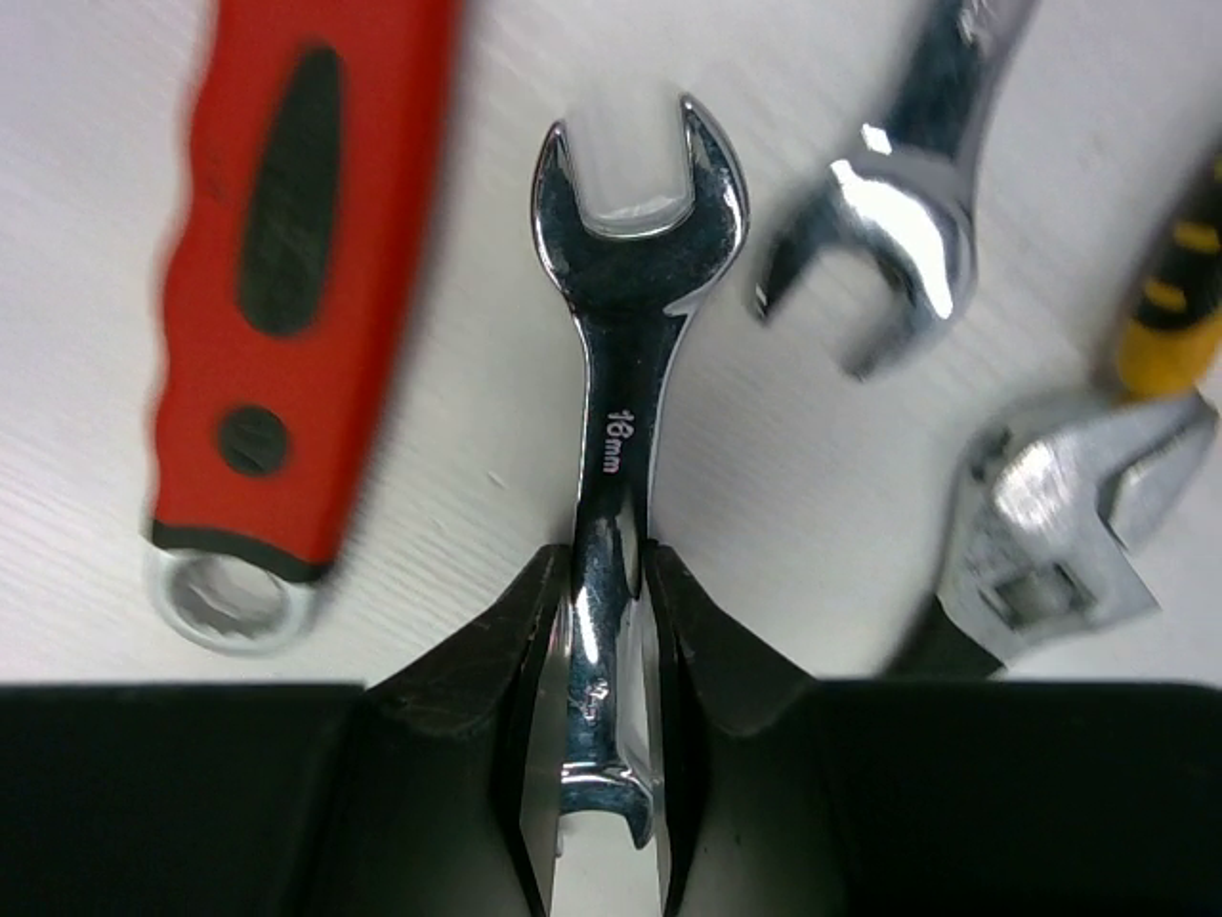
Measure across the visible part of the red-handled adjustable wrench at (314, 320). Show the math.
Real span ≈ 3.4 cm
Edges: (165, 295), (399, 335)
Apparent span = √((399 − 165)² + (335 − 295)²) = 237 px
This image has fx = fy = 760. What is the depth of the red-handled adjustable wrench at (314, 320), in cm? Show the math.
Depth = focal length × real span ÷ apparent span = 760 × 3.4 ÷ 237 = 10.9 cm
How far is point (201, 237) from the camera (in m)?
0.104
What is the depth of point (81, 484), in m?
0.137
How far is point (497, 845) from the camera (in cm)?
6.1
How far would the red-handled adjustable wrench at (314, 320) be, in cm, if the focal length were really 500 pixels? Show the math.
Depth = focal length × real span ÷ apparent span = 500 × 3.4 ÷ 237 = 7.2 cm
